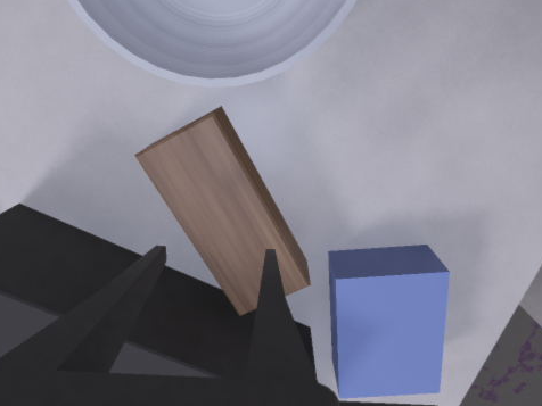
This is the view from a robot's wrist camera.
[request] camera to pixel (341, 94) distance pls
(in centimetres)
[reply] 16.6 cm
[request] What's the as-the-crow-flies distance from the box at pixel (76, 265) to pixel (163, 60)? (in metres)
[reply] 0.094 m
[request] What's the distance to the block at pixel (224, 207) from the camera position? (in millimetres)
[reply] 159 mm
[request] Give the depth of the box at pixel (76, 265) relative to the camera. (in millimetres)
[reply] 166 mm
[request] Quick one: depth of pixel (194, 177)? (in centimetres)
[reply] 15.4 cm
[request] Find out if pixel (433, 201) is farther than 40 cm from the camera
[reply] no
